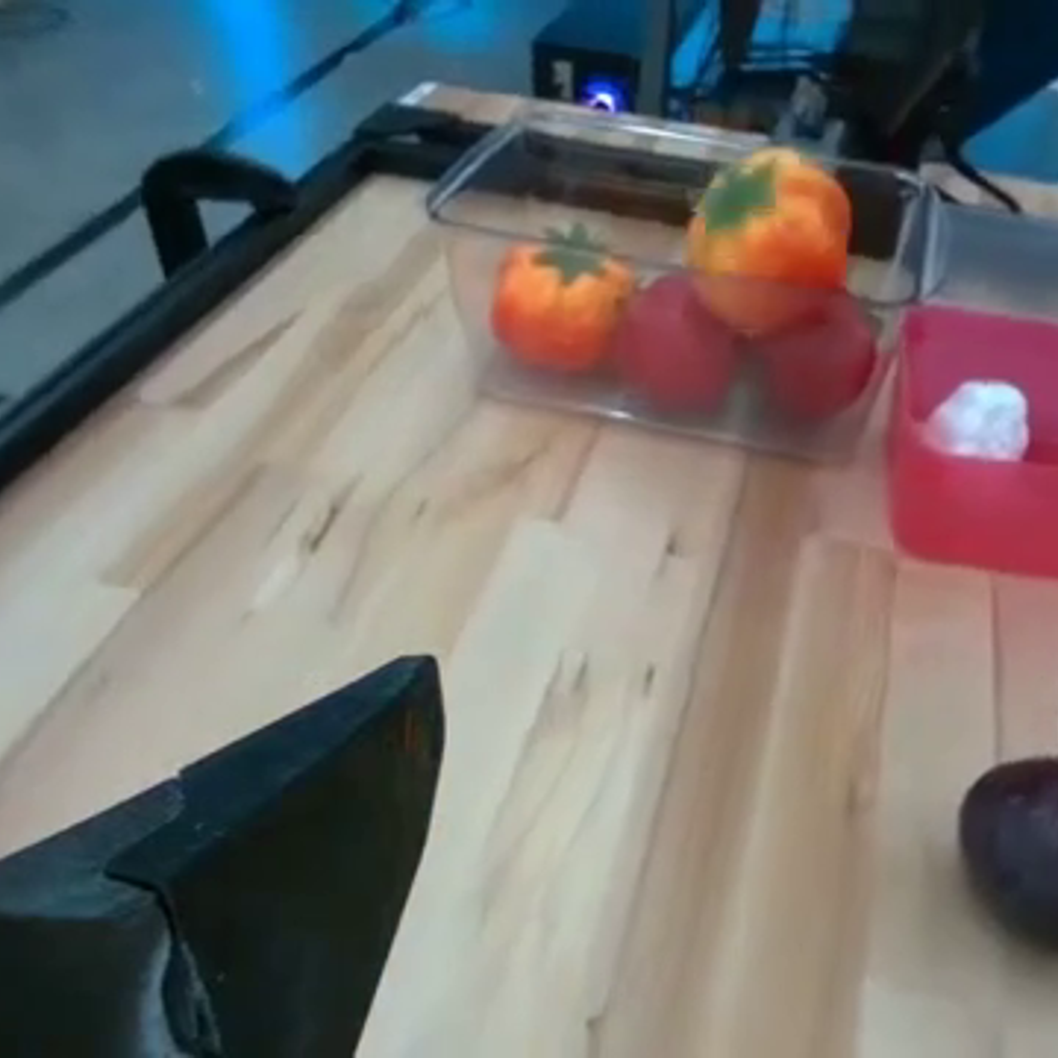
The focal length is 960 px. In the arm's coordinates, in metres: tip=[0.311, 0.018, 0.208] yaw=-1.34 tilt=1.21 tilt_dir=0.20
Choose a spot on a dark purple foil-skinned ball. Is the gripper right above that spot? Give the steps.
Dark purple foil-skinned ball: pixel (1041, 868)
Where the gripper would land: below the picture
Offset right in the picture: about 0.119 m
Offset up in the picture: about 0.083 m
Picture right, in the arm's axes = (cos(yaw), sin(yaw)) = (cos(-1.34), sin(-1.34)) = (0.229, -0.973)
Picture up, in the arm's axes = (-sin(yaw), cos(yaw)) = (0.973, 0.229)
Move = offset right * picture right + offset up * picture up = 0.119 * (0.229, -0.973) + 0.083 * (0.973, 0.229) = (0.108, -0.097) m
Target = tip + move = (0.311, 0.018) + (0.108, -0.097) = (0.419, -0.079) m
Length of the move = sqrt(0.108^2 + (-0.097)^2) = 0.145 m
Lined up (within 0.02 m)? 0.145 >= 0.02, so no
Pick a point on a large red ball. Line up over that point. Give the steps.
Large red ball: pixel (674, 351)
Where the gripper would land: below the picture
Offset right in the picture: about 0.005 m
Offset up in the picture: about 0.338 m
Picture right, in the arm's axes = (cos(yaw), sin(yaw)) = (cos(-1.34), sin(-1.34)) = (0.229, -0.973)
Picture up, in the arm's axes = (-sin(yaw), cos(yaw)) = (0.973, 0.229)
Move = offset right * picture right + offset up * picture up = 0.005 * (0.229, -0.973) + 0.338 * (0.973, 0.229) = (0.330, 0.073) m
Target = tip + move = (0.311, 0.018) + (0.330, 0.073) = (0.641, 0.091) m
Length of the move = sqrt(0.330^2 + 0.073^2) = 0.338 m
Lined up before the move (within 0.02 m)? 0.338 >= 0.02, so no
